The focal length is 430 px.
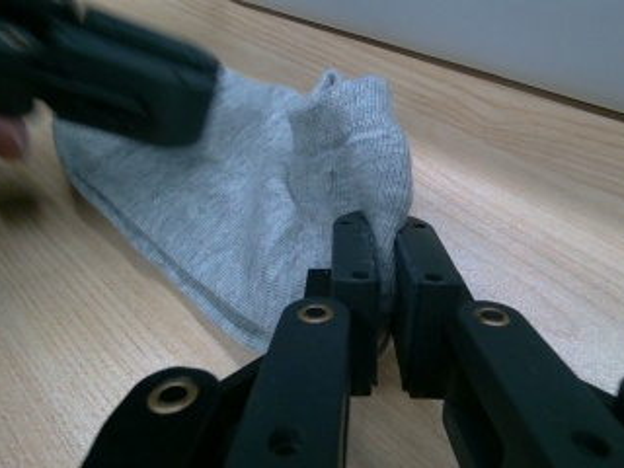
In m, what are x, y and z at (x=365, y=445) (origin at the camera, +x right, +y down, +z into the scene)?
(0.013, 0.051, 0.101)

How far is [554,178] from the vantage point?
0.13 meters

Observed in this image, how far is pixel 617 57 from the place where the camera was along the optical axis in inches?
4.77

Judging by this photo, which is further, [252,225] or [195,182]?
[195,182]

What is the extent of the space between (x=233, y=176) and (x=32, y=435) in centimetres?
9.0

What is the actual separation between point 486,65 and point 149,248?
137 mm

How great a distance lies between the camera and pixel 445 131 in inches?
5.94

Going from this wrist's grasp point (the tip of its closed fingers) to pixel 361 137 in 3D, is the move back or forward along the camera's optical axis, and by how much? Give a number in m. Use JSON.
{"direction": "back", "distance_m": 0.020}

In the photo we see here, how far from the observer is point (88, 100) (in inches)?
3.92

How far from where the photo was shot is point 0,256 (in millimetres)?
164

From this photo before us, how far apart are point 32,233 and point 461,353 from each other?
0.17 metres

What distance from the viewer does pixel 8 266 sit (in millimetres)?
160

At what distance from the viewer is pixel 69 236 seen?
6.36 inches

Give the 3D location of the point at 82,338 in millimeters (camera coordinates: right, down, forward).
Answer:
(-70, 32, 135)

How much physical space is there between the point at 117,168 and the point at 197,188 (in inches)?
1.44

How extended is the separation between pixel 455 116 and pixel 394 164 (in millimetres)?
79

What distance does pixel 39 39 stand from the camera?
12.0 centimetres

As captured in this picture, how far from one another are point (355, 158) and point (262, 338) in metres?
0.05

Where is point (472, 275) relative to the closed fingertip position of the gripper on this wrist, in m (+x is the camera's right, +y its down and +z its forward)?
(0.029, 0.006, 0.007)

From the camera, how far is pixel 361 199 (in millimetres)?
95

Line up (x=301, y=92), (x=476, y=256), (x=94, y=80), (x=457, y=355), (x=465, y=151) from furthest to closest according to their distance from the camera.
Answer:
(x=301, y=92) → (x=465, y=151) → (x=476, y=256) → (x=94, y=80) → (x=457, y=355)

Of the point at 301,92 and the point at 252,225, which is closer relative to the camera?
the point at 252,225

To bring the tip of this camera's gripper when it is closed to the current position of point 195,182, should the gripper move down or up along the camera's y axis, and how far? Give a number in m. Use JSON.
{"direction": "up", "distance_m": 0.023}

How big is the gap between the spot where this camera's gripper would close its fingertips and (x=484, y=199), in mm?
46

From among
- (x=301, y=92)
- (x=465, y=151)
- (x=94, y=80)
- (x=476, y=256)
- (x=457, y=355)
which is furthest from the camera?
(x=301, y=92)

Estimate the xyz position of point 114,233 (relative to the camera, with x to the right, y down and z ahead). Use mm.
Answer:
(-70, 0, 156)

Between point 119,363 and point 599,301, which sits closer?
point 599,301
